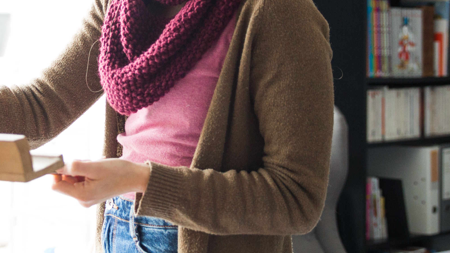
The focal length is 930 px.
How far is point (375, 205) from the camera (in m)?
3.469
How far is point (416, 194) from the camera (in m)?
3.588
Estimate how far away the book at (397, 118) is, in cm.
352.7
